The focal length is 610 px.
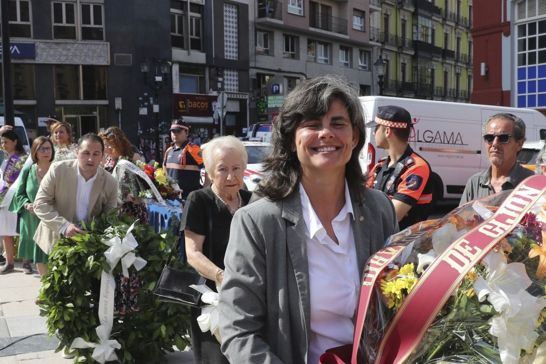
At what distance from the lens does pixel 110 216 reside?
5.01 m

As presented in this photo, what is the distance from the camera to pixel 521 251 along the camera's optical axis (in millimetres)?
1581

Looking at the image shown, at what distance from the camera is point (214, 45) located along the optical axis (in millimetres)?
35060

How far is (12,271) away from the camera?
832 centimetres

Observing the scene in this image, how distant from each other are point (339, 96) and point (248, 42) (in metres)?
35.9

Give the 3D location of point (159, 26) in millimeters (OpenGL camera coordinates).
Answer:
(-5805, 7981, -32005)

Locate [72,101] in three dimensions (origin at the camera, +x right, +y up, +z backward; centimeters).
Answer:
(-979, 390, -3028)

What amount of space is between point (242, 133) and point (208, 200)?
96.5 feet

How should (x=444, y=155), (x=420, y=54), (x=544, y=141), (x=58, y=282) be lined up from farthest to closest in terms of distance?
(x=420, y=54), (x=444, y=155), (x=58, y=282), (x=544, y=141)

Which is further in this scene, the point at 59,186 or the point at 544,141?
the point at 59,186

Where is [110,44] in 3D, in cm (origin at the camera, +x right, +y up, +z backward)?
(-805, 678, -3086)

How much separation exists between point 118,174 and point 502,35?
2402 centimetres

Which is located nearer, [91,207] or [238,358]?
[238,358]

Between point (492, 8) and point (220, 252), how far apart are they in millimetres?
26158

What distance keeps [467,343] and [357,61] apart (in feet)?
149

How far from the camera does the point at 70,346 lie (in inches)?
184

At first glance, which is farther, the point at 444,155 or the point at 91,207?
the point at 444,155

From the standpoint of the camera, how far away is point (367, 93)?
4697 centimetres

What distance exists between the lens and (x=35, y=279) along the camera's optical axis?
25.5 ft

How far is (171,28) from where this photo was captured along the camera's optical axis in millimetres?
33434

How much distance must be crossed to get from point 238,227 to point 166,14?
32.2 metres

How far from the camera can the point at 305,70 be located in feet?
133

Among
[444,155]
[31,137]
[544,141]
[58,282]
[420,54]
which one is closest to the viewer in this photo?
[544,141]
